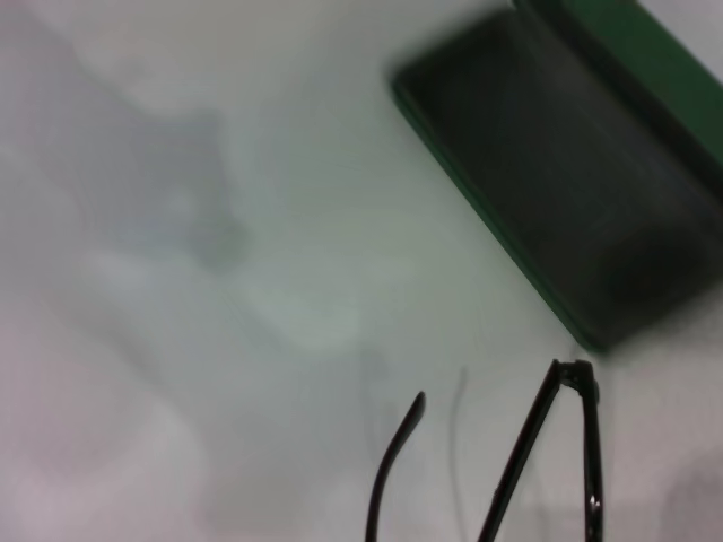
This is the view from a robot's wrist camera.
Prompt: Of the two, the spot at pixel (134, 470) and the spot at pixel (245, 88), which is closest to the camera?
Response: the spot at pixel (134, 470)

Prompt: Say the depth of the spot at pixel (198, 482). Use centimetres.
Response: 26.6 cm

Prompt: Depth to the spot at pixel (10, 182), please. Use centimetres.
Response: 31.7 cm

